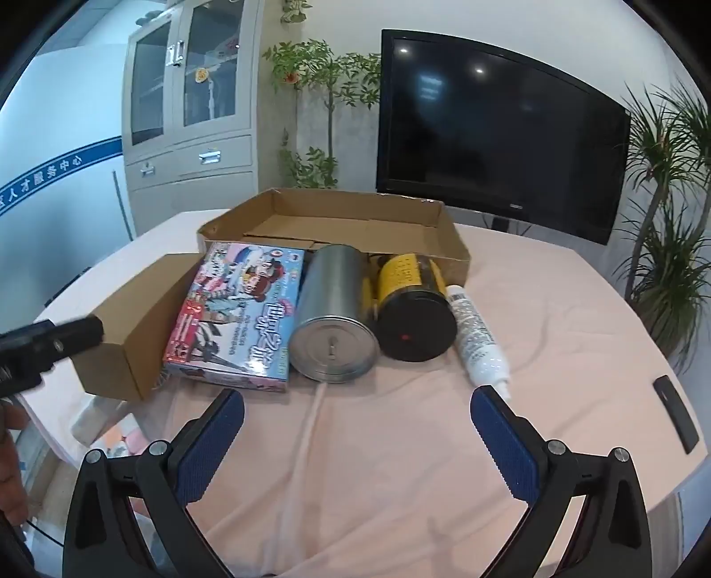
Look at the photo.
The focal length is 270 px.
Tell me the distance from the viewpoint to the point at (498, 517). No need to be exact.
147 mm.
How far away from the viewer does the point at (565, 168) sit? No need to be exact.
762 mm.
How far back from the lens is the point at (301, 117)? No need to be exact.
1145 mm.
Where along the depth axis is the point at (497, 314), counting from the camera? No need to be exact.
375 mm.
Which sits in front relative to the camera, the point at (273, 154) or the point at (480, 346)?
The point at (480, 346).
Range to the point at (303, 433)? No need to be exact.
224 mm.
